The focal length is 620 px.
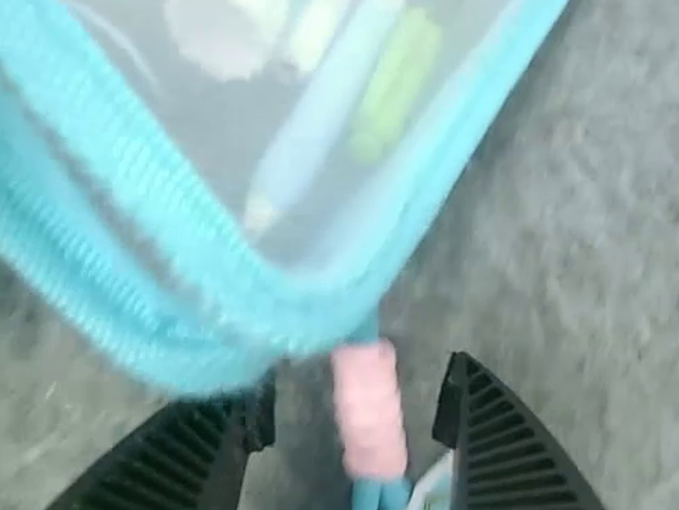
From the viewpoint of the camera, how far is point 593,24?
0.211m

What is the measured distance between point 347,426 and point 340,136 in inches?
2.95

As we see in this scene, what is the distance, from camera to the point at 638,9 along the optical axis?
0.219 metres

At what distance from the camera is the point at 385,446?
149 mm

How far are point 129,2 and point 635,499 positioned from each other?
0.194 meters

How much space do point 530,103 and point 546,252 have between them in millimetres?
48

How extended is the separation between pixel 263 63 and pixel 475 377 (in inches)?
3.88

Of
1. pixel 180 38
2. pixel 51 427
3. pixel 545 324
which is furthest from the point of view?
pixel 545 324

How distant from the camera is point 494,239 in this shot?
184 millimetres

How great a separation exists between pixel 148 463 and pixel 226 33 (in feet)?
0.380

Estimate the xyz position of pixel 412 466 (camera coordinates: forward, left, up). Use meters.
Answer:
(0.163, -0.019, -0.055)

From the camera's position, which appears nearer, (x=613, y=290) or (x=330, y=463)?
(x=330, y=463)

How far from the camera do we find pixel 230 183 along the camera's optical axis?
159 mm

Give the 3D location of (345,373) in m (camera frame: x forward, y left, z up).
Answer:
(0.147, -0.001, -0.028)

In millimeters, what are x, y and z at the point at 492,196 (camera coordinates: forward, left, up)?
(187, -45, 17)

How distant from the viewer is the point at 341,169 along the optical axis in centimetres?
16.7

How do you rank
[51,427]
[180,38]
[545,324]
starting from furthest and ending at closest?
[545,324] > [180,38] > [51,427]

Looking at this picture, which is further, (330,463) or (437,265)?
(437,265)

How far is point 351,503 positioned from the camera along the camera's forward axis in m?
0.155

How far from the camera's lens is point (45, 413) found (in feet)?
0.456

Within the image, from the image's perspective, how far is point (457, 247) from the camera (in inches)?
7.10

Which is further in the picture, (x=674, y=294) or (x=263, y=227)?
(x=674, y=294)

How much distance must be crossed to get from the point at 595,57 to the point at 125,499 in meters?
0.195
